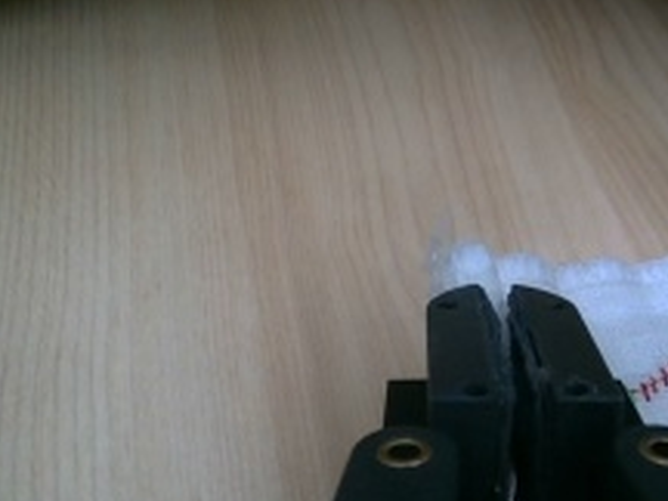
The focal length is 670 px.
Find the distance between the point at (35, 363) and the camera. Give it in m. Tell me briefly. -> The camera is separated from the point at (35, 363) by 0.141 metres.
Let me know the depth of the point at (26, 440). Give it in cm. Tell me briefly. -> The point at (26, 440) appears at a camera distance of 13.2 centimetres.
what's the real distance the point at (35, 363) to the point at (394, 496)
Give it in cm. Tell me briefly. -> distance from the point at (35, 363) to the point at (394, 496) is roughly 10.1 centimetres
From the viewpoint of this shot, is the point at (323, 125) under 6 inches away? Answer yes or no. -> No.
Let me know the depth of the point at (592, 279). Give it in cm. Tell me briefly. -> Measured from the camera, the point at (592, 279) is 15.2 centimetres away.
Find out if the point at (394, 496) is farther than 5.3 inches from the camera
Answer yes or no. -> No.
